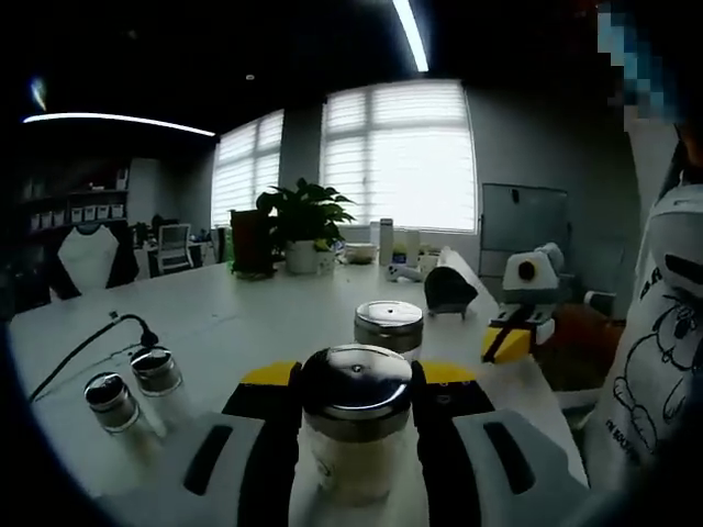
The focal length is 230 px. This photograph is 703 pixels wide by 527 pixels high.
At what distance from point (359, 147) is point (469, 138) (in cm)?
124.6

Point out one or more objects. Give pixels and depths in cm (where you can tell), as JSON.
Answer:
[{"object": "white table", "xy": [253, 318], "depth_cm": 43.1}, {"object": "black cable", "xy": [89, 338]}, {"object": "potted plant", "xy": [302, 225], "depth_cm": 84.7}, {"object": "seasoning bottle", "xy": [355, 439], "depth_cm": 7.8}]

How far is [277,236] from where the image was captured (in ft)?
2.773

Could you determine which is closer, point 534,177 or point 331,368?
point 331,368

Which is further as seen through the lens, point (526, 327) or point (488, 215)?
point (488, 215)

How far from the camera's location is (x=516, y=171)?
5.840 ft

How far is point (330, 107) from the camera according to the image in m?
2.502

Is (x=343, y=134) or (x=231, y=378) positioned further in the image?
(x=343, y=134)

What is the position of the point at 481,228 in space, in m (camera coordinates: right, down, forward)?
(1.125, -0.293, 1.885)

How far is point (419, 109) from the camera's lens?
83.12 inches

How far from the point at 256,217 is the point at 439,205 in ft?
6.203

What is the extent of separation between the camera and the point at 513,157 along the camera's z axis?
5.809 ft

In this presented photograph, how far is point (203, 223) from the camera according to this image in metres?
3.573

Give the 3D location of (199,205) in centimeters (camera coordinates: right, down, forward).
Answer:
(-305.8, -105.6, 356.4)

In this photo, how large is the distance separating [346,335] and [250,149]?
368.3 centimetres

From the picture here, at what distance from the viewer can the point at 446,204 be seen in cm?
218.6

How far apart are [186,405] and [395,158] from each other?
2.568m

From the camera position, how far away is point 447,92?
1.946 metres
